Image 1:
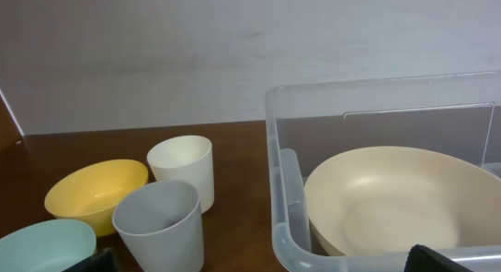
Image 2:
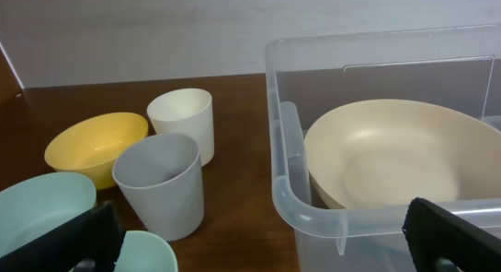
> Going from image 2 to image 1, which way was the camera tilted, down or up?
Up.
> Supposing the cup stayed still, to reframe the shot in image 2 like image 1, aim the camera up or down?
Up.
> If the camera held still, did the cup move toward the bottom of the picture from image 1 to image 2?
No.
